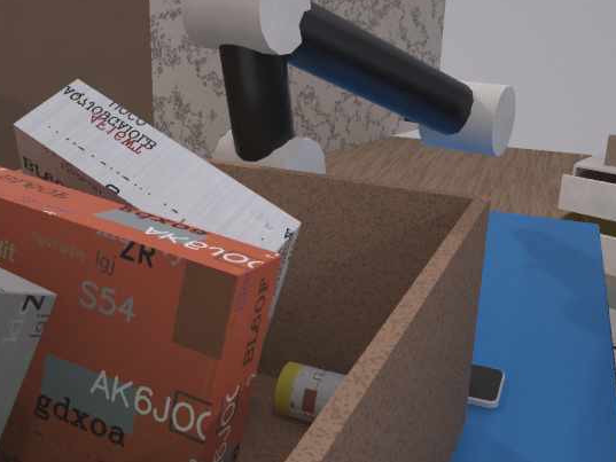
Verify: the box @ x=114, y=331 has smaller depth from the camera than the surface at x=455, y=390.
Answer: yes
For this image, determine the depth of the surface at x=162, y=135. Tell me briefly.
Answer: Around 502 millimetres.
Calculate the distance from the surface at x=281, y=361 to the box @ x=114, y=331. Tell me briefly.
Answer: approx 362 millimetres
From the camera's viewpoint, is the surface at x=68, y=193 closer in than the surface at x=473, y=389?
Answer: yes
